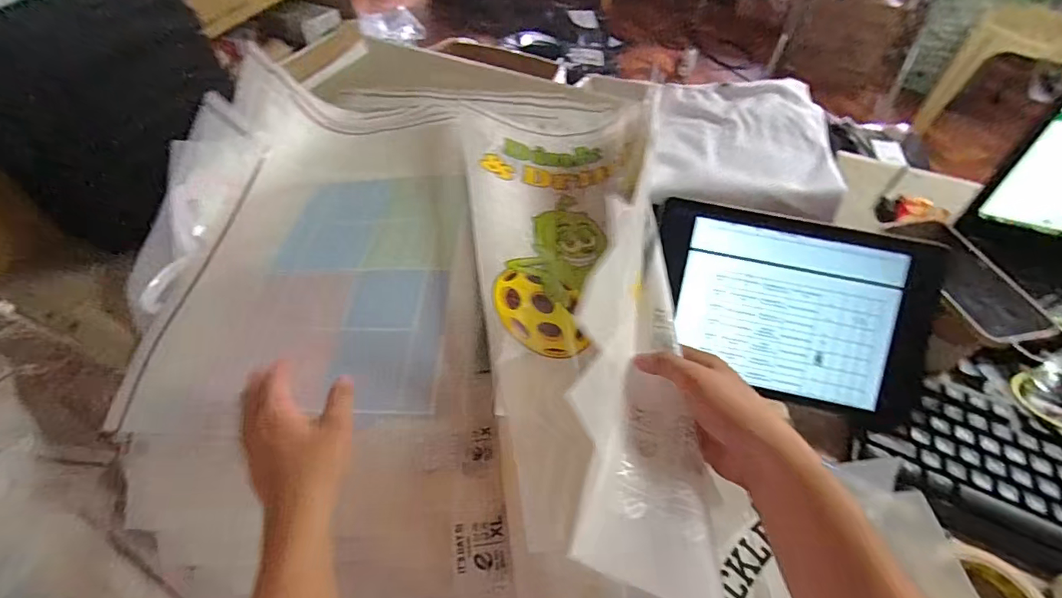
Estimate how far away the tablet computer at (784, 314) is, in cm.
44.9
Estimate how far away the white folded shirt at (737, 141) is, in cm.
58.0
